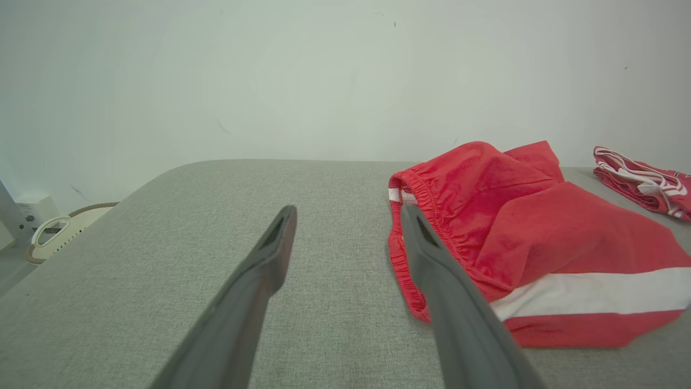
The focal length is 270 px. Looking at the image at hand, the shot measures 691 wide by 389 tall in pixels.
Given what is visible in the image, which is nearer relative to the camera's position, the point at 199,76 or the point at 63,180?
the point at 199,76

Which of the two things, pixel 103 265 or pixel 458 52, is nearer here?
pixel 103 265

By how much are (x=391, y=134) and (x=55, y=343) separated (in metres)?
0.588

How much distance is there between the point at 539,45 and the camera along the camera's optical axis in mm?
530

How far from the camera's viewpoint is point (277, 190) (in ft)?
1.174

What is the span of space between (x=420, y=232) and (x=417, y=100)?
0.547 m

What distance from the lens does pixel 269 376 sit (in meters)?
0.169

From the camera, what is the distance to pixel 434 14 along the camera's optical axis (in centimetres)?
50.6

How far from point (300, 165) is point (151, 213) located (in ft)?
0.712

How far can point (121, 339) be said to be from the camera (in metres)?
0.185

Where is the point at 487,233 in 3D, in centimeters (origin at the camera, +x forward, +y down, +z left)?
(22.5, 4.0, -12.4)

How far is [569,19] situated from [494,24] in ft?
0.518

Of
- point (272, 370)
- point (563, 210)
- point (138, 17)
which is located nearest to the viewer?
point (272, 370)

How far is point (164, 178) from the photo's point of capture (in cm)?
42.6

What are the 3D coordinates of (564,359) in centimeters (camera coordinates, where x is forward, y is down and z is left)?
(17.7, 12.2, -15.7)

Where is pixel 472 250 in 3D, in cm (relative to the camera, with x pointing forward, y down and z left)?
(22.1, 5.4, -10.9)

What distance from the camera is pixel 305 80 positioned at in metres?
0.557

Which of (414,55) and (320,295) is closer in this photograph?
(320,295)

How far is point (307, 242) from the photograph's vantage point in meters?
0.265

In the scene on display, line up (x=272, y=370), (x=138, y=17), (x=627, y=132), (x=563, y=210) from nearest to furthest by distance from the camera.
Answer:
1. (x=272, y=370)
2. (x=563, y=210)
3. (x=138, y=17)
4. (x=627, y=132)

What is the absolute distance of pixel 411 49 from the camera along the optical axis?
1.748ft

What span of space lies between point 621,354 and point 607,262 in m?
0.069

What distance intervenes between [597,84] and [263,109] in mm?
750
